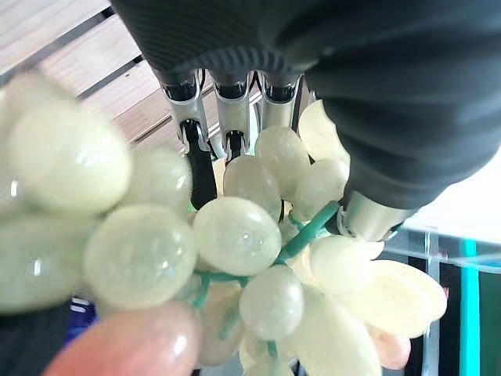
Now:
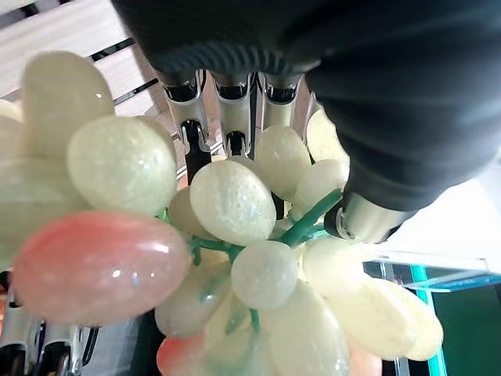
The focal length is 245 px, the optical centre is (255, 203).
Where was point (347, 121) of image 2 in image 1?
on the gripper
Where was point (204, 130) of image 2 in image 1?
on the gripper
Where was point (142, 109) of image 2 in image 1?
hidden
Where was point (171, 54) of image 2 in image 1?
on the gripper
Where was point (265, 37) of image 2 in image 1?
on the gripper
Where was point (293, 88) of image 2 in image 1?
on the gripper
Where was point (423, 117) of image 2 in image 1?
on the gripper
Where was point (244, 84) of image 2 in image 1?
on the gripper
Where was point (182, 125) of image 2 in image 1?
on the gripper
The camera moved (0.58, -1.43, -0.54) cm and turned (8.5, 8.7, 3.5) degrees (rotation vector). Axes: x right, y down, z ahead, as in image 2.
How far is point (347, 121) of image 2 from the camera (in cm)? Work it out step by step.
Match in image 1: it moves with the camera, so can't triangulate
Estimated depth ≈ 6.0 cm
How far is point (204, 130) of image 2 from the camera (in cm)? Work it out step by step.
Match in image 1: it moves with the camera, so can't triangulate
Estimated depth ≈ 13.7 cm
